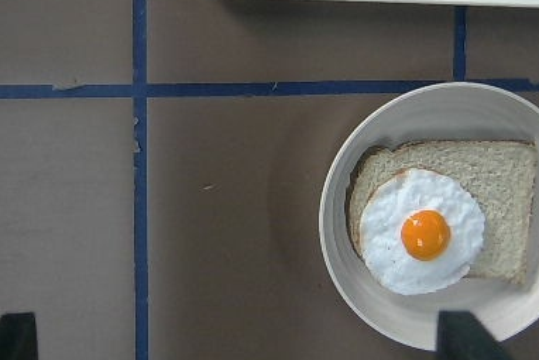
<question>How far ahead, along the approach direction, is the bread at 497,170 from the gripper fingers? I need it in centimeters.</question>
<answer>32.3 cm.</answer>
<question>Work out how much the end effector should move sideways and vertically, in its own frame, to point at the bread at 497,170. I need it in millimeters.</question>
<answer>Right by 219 mm, then down by 35 mm.</answer>
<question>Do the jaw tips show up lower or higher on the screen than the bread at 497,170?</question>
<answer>Lower.</answer>
